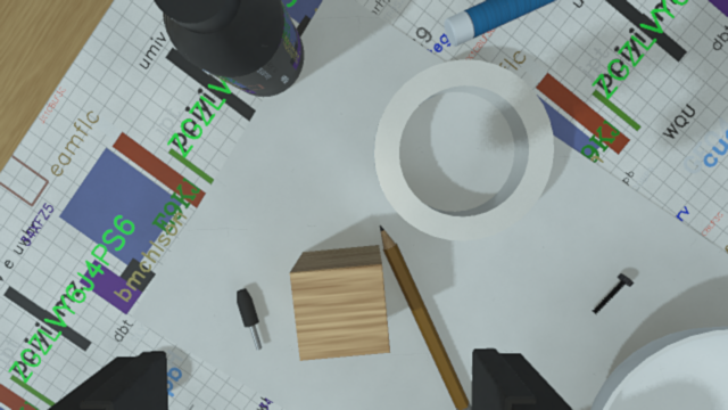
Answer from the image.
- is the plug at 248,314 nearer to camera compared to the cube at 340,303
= no
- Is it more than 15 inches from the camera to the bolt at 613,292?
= no
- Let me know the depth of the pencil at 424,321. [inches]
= 10.7
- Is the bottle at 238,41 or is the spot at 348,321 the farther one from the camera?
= spot at 348,321
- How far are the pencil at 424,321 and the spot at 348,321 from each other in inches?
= 2.6
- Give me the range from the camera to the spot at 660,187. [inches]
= 10.7
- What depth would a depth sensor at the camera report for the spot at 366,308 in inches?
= 9.0
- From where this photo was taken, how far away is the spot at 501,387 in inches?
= 3.9
